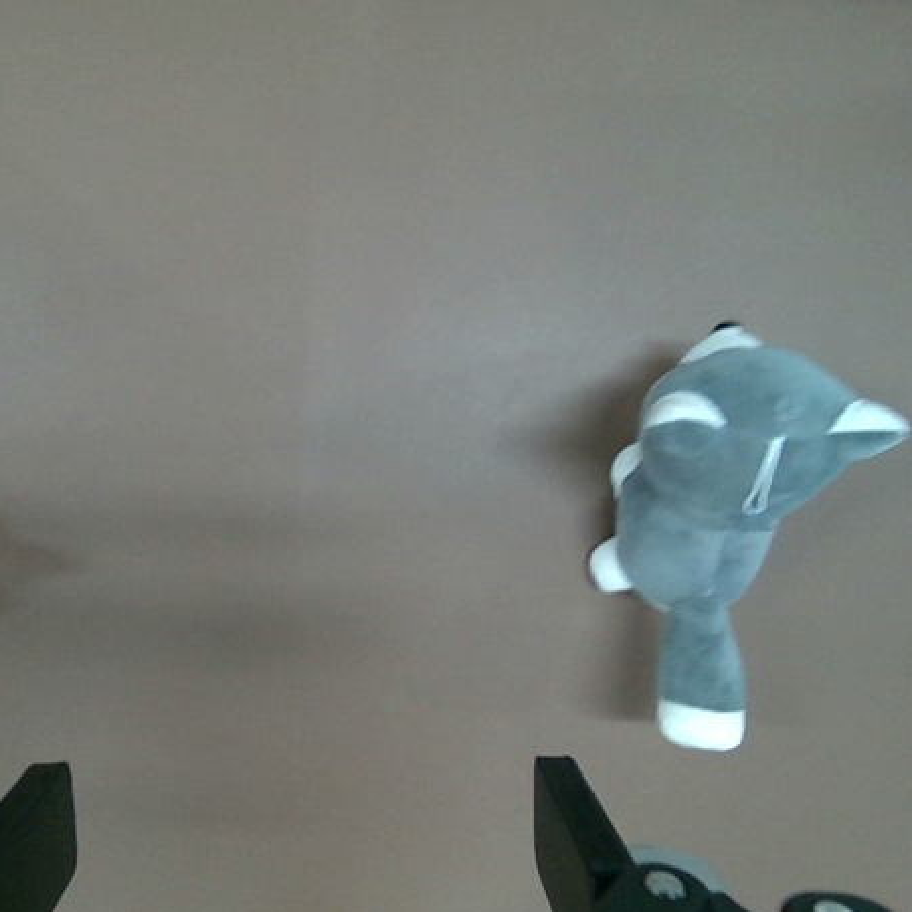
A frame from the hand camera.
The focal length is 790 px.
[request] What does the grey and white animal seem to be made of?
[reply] It seems to be made of soft plush fabric.
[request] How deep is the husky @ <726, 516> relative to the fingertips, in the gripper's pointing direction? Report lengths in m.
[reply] 0.309
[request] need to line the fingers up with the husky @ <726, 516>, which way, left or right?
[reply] right
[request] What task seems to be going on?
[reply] Possibly picking up a stuffed toy
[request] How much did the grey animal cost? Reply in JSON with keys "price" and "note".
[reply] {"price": null, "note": "The price can't be told from the photo."}
